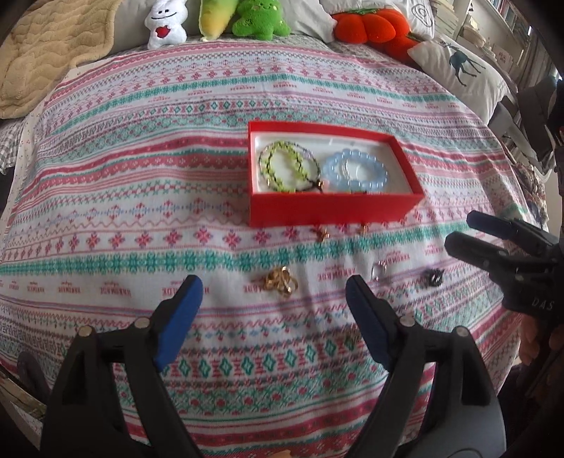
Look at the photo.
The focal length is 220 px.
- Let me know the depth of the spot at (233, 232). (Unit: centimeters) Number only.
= 20.3
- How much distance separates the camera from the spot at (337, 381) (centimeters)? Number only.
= 14.0
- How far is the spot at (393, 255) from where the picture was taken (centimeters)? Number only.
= 20.5
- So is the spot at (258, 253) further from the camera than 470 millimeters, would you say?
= No.
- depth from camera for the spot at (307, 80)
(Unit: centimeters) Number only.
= 32.8
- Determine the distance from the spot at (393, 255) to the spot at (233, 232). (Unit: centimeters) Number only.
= 16.8
